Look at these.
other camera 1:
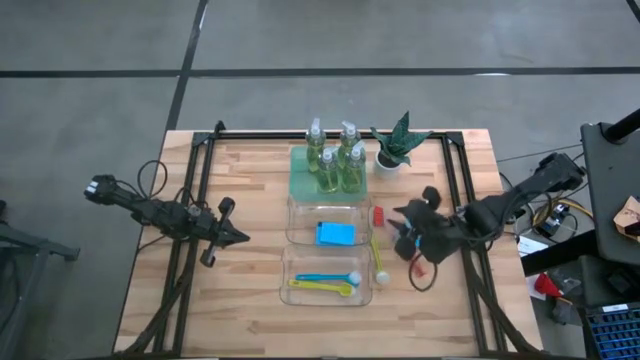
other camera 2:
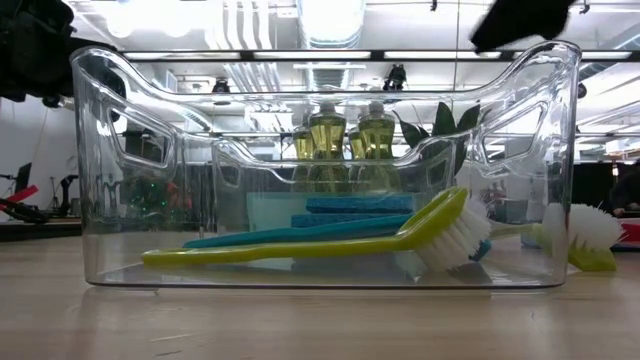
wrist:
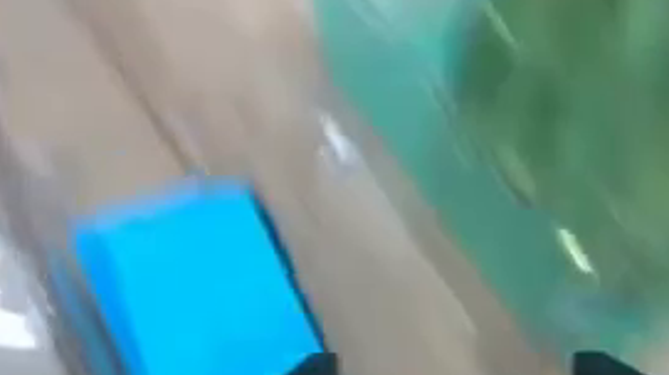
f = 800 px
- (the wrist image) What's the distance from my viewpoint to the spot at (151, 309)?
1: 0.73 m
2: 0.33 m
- 2
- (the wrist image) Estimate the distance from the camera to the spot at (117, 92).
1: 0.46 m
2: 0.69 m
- 1
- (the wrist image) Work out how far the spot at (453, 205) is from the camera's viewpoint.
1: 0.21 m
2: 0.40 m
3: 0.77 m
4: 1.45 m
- 2
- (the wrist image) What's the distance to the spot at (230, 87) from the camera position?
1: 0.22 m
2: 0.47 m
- 2
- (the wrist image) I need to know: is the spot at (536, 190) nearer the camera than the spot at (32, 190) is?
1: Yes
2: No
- 1
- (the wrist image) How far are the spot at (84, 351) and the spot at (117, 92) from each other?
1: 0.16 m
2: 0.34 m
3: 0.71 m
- 1
